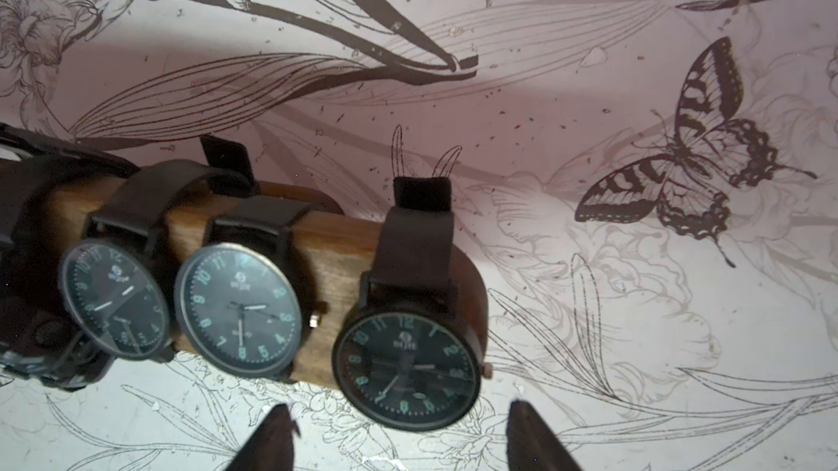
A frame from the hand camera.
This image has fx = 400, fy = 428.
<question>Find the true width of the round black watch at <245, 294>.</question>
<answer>4.0 centimetres.</answer>
